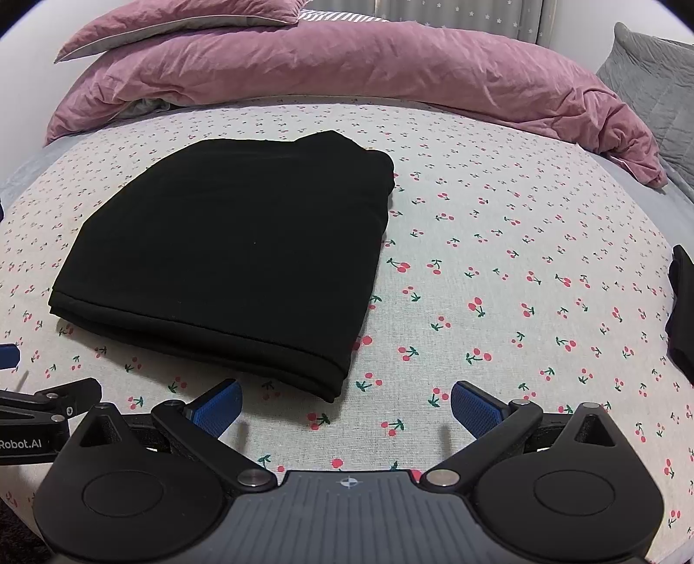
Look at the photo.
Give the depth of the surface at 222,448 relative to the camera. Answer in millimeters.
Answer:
67 mm
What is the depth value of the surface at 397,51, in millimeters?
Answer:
467 mm
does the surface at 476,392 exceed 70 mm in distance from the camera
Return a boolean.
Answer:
True
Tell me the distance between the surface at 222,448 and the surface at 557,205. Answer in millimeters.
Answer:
429 mm
